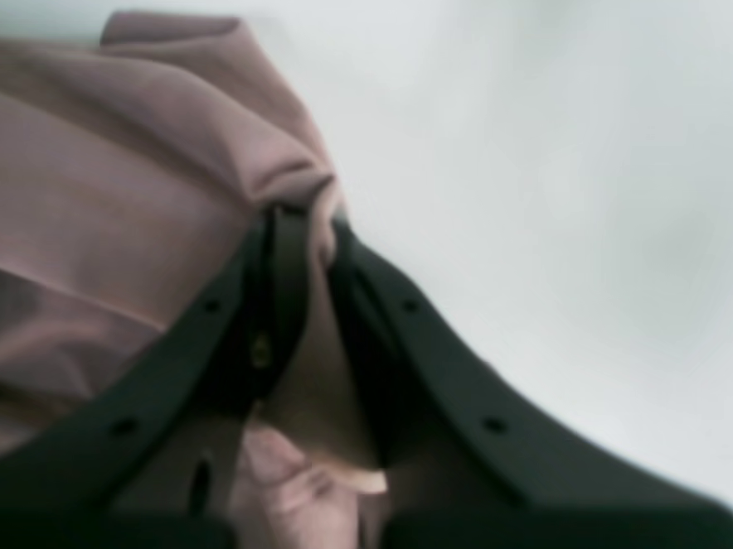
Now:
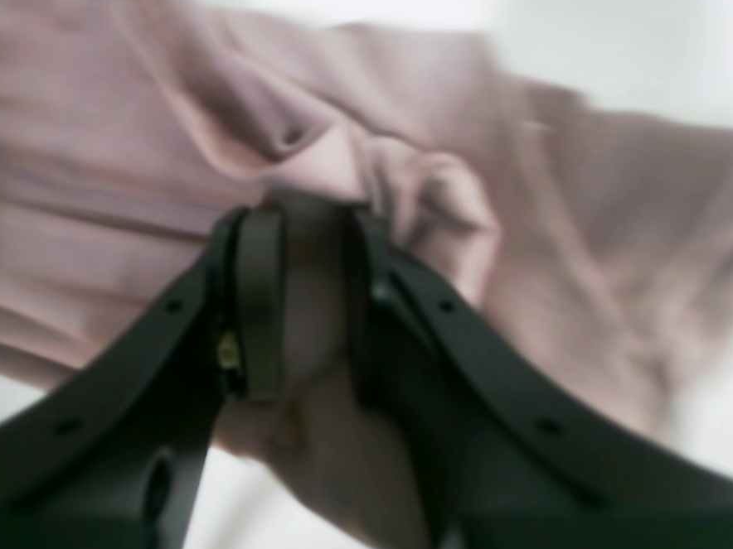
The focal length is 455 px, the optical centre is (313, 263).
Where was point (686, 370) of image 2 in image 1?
out of view
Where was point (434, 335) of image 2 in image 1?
on the gripper
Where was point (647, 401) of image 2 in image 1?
out of view
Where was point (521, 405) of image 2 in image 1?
on the gripper
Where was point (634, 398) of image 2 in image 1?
out of view
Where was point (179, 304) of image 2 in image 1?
on the gripper
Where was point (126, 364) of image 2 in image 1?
on the gripper
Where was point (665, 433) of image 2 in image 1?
out of view
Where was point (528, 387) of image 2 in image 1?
on the gripper
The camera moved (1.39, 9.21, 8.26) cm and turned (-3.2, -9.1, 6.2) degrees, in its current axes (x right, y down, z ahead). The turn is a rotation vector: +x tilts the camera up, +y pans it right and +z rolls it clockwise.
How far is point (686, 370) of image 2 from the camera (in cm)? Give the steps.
Match in image 1: out of view, so can't triangulate
Estimated depth ≈ 10.3 cm
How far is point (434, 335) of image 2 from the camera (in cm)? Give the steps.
Match in image 1: it moves with the camera, so can't triangulate
Estimated depth ≈ 7.5 cm
